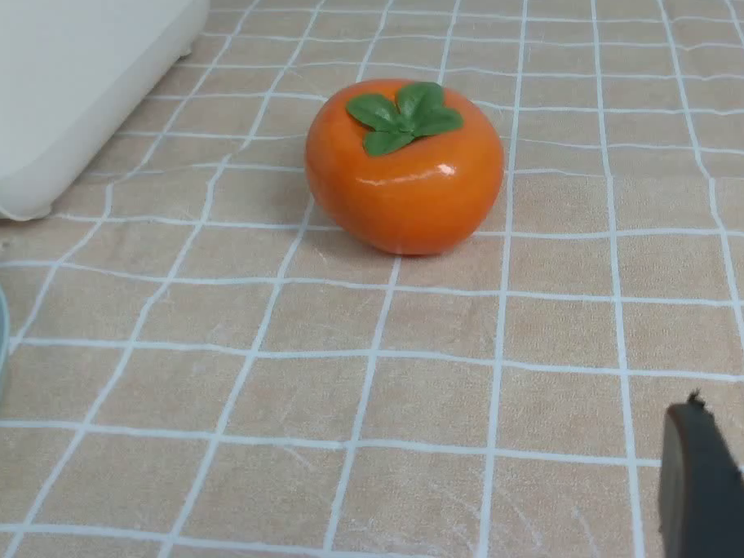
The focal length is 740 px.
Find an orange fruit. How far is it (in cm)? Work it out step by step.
Pixel: (403, 155)
Edges: (305, 157), (502, 176)
Size in pixels = √((502 - 305)² + (176 - 157)²) = 198 px
Actual size ≈ 8.3 cm
Depth = focal length × actual size / size in pixels = 740 × 8.3 / 198 = 31.0 cm
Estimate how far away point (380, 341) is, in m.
0.292
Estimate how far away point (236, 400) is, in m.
0.273
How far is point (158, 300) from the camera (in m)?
0.311
